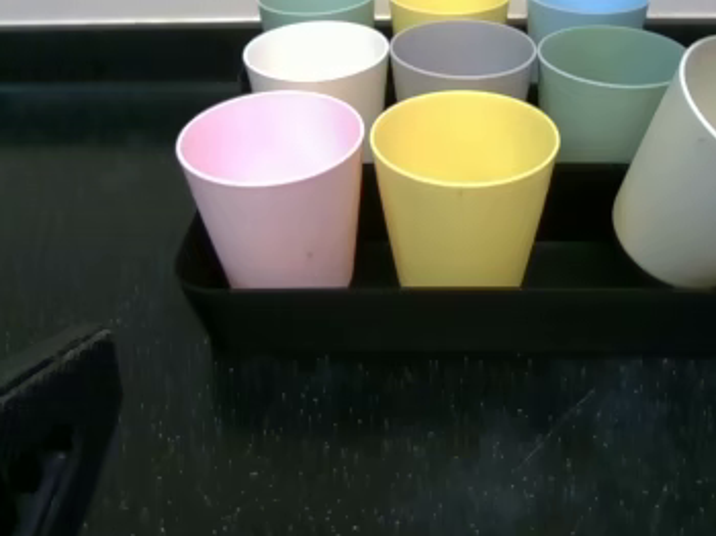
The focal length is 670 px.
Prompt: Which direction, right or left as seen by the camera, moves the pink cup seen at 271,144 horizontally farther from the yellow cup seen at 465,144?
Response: left

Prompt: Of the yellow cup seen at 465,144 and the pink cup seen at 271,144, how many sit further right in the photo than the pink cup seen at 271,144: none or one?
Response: one

